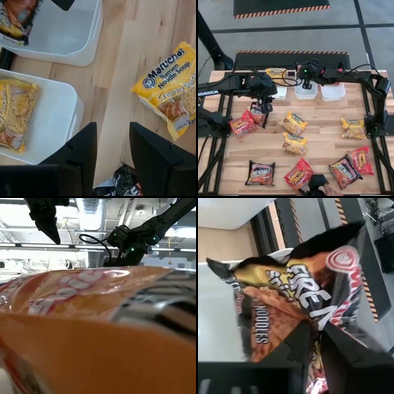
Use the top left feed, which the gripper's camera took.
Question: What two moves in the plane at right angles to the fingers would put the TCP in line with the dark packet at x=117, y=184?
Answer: Right 0.8 in and down 5.5 in

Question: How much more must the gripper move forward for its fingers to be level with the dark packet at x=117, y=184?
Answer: 3.8 in

